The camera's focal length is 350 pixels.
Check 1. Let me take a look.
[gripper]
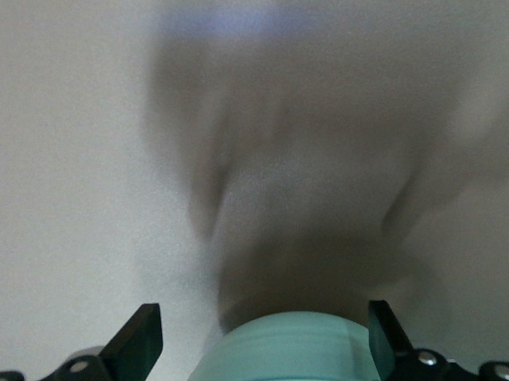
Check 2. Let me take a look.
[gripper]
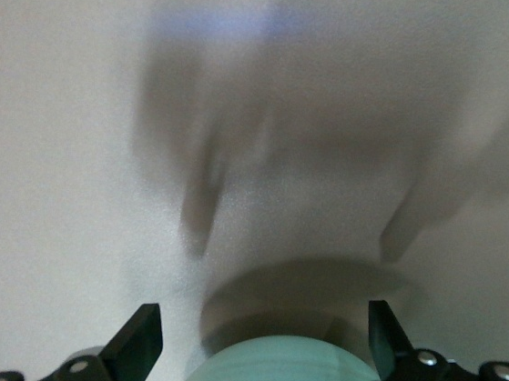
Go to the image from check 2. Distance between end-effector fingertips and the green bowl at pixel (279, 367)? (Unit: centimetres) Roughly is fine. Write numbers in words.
Three centimetres.
